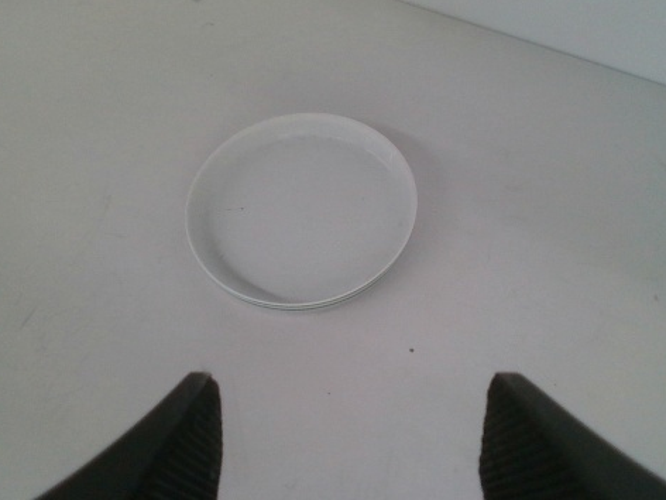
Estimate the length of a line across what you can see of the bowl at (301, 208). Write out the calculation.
Actual size: about 18.7 cm
Edge pixels: (186, 211), (415, 211)
Apparent size = 415 - 186 = 229 px
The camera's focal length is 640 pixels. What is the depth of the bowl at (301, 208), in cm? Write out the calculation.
Depth = focal length * actual size / apparent size = 640 * 18.7 / 229 = 52.3 cm
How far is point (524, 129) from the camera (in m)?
0.559
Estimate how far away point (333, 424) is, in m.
0.442
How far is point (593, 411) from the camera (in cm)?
43.4
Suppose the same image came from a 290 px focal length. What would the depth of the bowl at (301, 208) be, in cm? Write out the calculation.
Depth = focal length * actual size / apparent size = 290 * 18.7 / 229 = 23.7 cm
